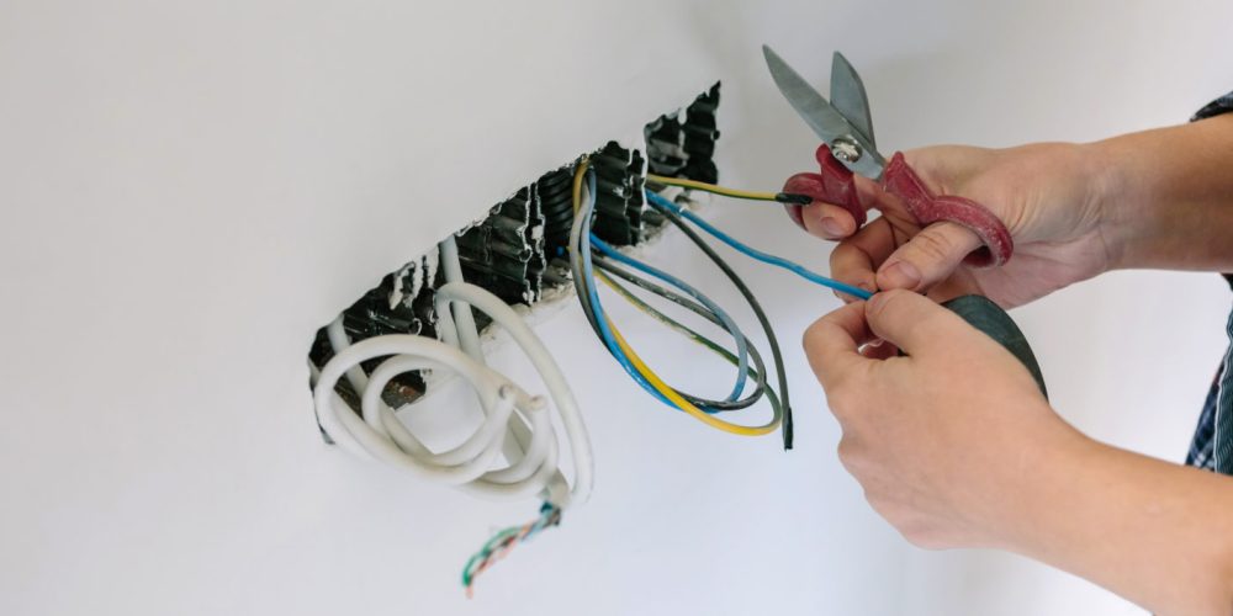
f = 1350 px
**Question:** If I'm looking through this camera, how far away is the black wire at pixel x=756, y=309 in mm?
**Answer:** 876

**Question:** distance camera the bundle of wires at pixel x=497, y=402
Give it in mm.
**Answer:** 680

